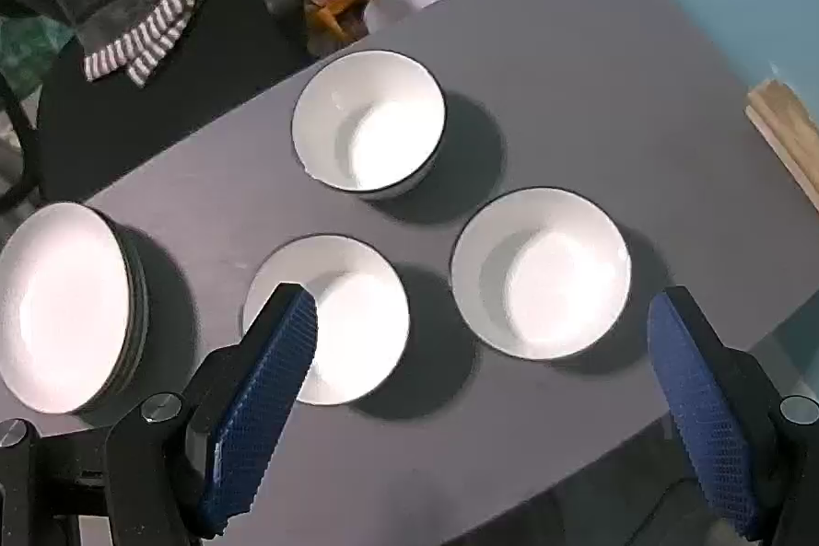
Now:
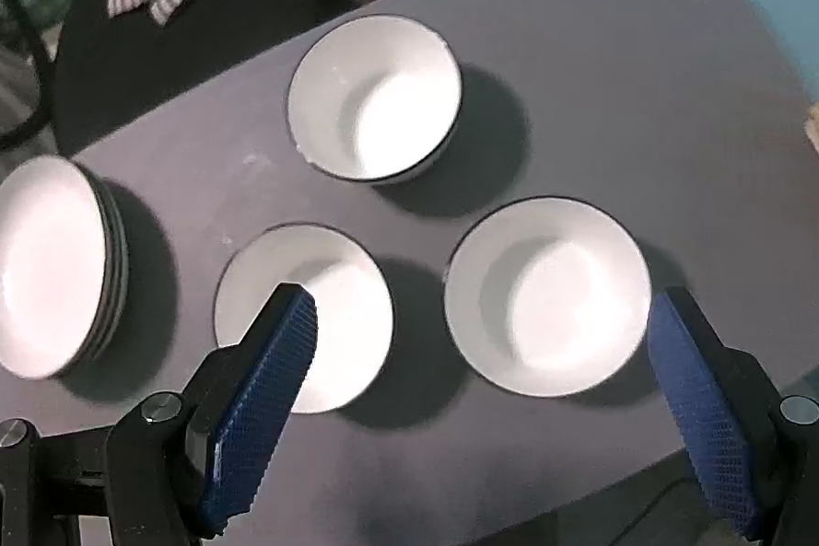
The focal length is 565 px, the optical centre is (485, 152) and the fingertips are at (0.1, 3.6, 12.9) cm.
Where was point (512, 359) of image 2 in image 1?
[513, 337]
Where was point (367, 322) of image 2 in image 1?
[380, 322]
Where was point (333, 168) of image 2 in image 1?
[338, 184]
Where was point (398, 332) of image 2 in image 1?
[408, 330]
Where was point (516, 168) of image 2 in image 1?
[498, 172]
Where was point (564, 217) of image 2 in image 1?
[546, 209]
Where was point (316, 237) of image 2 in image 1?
[327, 247]
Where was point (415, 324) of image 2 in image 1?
[424, 320]
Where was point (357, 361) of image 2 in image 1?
[371, 357]
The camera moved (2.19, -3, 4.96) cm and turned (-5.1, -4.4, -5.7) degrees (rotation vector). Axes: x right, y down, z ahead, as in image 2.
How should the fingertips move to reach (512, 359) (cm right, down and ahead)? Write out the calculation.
In image 1: (513, 337)
Lens distortion: small
With the camera's turn undone = (513, 337) rotated by (5.1, 4.4, 5.7) degrees = (540, 288)
Shift in y = 288 − 359 = -71 px
Pixels from centre = 288 − 152 = 136 px
Depth = (focal length × move down − pixels from centre × move ahead) / shift = (565 × (-3) − 136 × 4.96) / (-71) = (-1695 − 674.56) / (-71) = -2369.56 / (-71) = 33.4 cm
Right of the camera ≈ 1.7 cm
Down from the camera ≈ 12.9 cm
Offset = (right, down, depth) − fingertips = (1.7, 12.9, 33.4) − (0.1, 3.6, 12.9) = (1.6, 9.3, 20.5) cm
Would closing now pinch that exact spot? no
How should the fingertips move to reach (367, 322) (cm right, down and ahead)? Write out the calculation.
In image 1: (380, 322)
Lens distortion: small
With the camera's turn undone = (380, 322) rotated by (5.1, 4.4, 5.7) degrees = (413, 258)
Shift in y = 258 − 322 = -64 px
Pixels from centre = 258 − 152 = 106 px
Depth = (focal length × move down − pixels from centre × move ahead) / shift = (565 × (-3) − 106 × 4.96) / (-64) = (-1695 − 525.76) / (-64) = -2220.76 / (-64) = 34.7 cm
Right of the camera ≈ -7.7 cm
Down from the camera ≈ 11.0 cm
Offset = (right, down, depth) − fingertips = (-7.7, 11.0, 34.7) − (0.1, 3.6, 12.9) = (-7.8, 7.4, 21.8) cm
Would closing now pinch that exact spot? no
